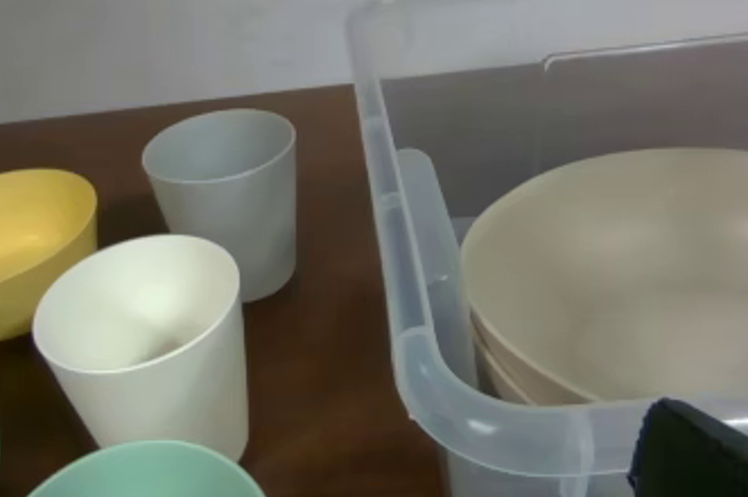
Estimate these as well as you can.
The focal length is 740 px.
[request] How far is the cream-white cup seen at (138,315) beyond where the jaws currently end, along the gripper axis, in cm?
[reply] 18.3 cm
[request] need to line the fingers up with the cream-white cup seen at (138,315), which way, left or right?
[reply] Left
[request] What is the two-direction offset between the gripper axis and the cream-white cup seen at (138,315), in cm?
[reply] 6.5 cm left, 11.3 cm down
